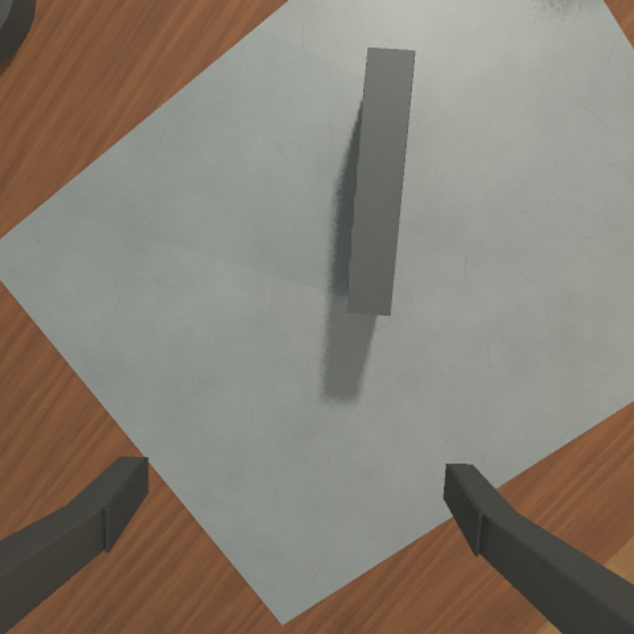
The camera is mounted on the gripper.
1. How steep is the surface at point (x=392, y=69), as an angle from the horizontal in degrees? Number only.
0
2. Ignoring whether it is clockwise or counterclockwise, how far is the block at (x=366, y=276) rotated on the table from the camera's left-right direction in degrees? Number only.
86
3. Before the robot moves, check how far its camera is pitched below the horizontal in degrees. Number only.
81
